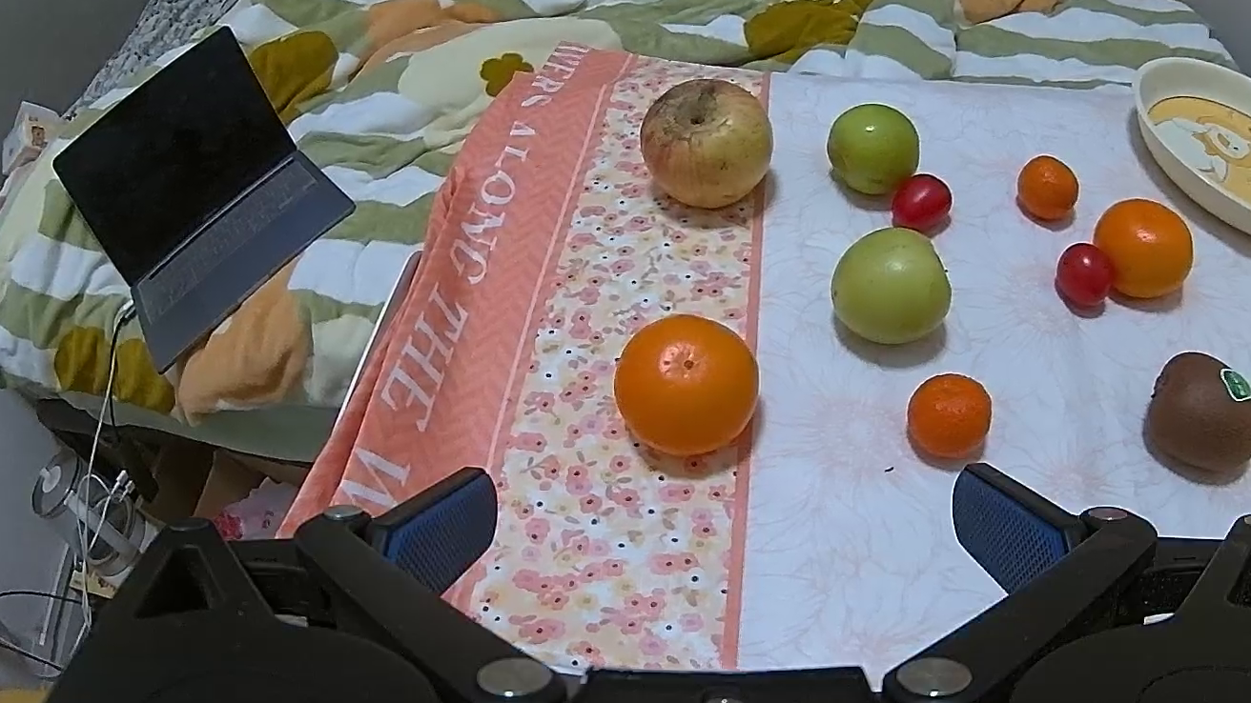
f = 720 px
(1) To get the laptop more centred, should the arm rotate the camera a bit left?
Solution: yes
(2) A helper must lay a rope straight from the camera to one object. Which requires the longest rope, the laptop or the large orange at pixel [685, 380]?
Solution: the laptop
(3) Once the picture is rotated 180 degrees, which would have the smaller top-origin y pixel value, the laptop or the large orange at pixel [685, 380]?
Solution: the large orange
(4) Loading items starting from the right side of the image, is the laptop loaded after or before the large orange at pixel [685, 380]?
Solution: after
